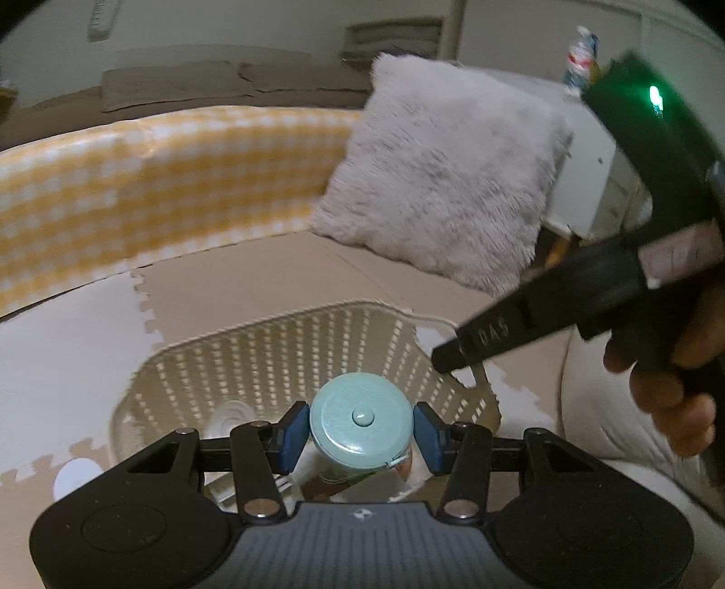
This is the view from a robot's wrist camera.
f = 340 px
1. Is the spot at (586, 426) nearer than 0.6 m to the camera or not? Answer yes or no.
Yes.
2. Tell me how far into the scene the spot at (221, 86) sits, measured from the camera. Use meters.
1.178 m.
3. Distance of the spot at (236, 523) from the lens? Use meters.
0.056 m.
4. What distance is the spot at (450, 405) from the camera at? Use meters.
0.215 m.
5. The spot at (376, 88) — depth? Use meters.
0.479 m.
